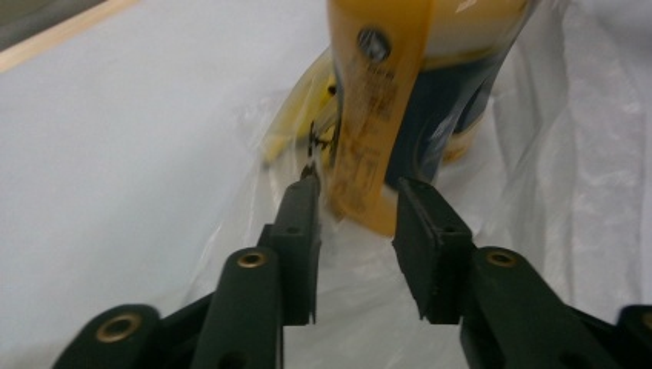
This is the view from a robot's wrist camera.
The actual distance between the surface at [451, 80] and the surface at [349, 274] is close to 4.3 inches.
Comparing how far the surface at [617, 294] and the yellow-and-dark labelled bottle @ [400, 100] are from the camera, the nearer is the yellow-and-dark labelled bottle @ [400, 100].
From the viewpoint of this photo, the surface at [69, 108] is 9.5 inches away.
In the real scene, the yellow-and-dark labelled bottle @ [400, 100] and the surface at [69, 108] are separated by 9.9 inches, point to point.
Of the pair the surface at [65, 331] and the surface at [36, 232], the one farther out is the surface at [36, 232].
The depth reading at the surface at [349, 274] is 6.8 inches.
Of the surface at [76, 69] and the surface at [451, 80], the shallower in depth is the surface at [451, 80].
